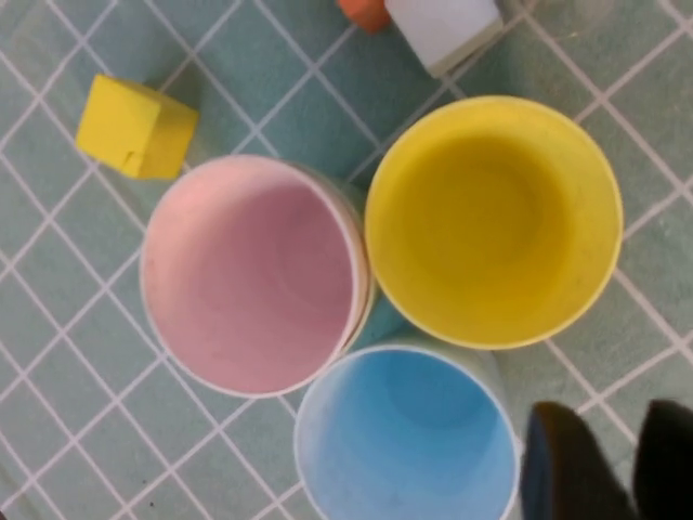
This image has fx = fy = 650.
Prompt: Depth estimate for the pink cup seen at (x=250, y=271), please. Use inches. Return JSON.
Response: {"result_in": 10.7}

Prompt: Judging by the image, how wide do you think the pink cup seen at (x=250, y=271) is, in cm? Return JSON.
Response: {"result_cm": 7.6}

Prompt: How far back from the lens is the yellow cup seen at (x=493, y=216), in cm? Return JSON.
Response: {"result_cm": 28.0}

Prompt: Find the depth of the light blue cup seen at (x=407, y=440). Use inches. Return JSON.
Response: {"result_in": 11.2}

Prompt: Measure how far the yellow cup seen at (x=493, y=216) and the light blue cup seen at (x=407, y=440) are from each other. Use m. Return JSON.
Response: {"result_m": 0.104}

